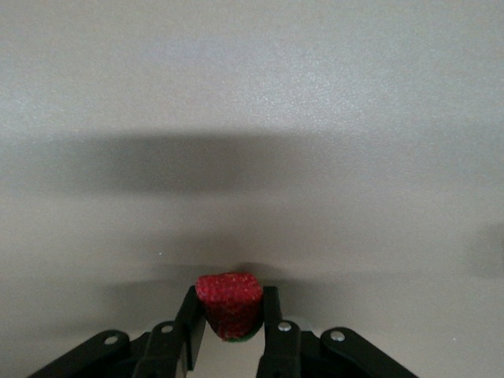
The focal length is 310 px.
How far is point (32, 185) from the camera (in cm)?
15.1
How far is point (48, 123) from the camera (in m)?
0.145
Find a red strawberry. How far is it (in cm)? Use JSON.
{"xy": [230, 295], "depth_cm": 14.5}
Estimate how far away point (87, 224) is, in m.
0.155
